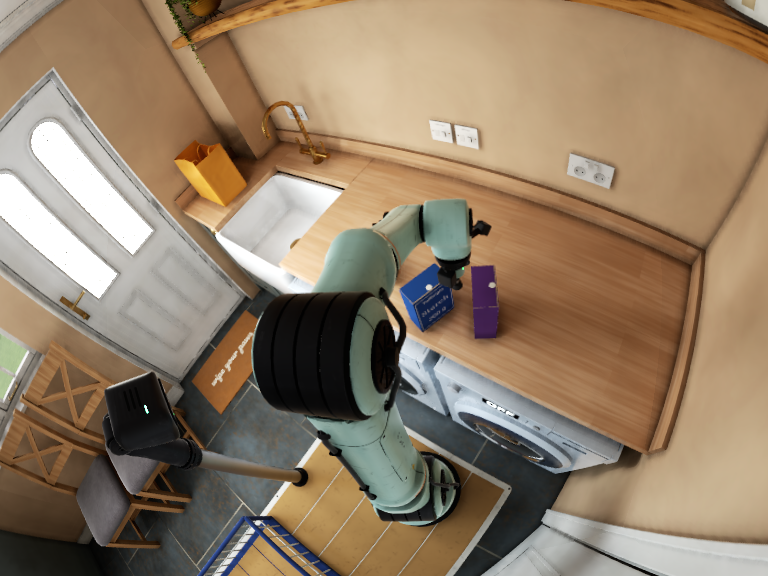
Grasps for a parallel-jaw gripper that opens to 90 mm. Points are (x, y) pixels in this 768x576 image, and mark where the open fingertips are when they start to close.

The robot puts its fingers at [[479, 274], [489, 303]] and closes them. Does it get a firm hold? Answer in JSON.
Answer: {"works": false, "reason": "too_narrow"}

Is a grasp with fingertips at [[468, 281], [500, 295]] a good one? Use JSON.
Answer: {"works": true}

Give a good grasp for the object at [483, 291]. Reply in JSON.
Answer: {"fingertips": [[468, 293], [500, 292]]}

